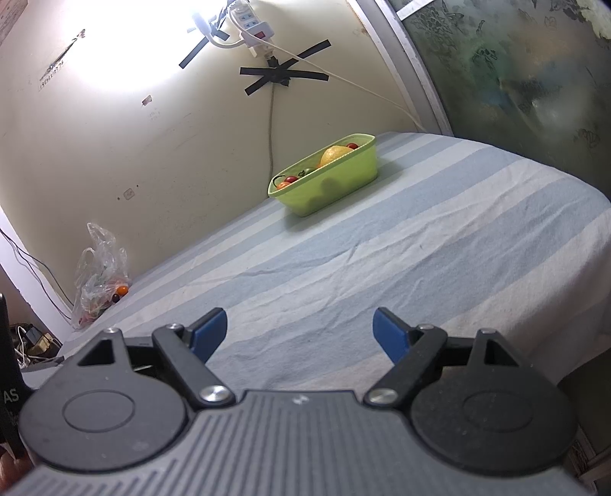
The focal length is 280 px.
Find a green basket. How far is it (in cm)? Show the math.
Pixel: (348, 173)
Opposite edges: (279, 201), (375, 149)
Size in the image = sqrt((375 - 279)^2 + (201 - 149)^2) = 109 px
Actual size ≈ 15.2 cm
Distance from the camera = focal length * actual size / size in the image = 280 * 15.2 / 109 = 39.0 cm
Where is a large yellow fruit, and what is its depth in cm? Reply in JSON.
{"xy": [334, 152], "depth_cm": 39.7}
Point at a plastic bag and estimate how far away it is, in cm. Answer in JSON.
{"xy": [100, 274], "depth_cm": 67.9}
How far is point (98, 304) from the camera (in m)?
0.638
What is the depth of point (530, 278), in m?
0.143
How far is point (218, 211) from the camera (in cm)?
72.6
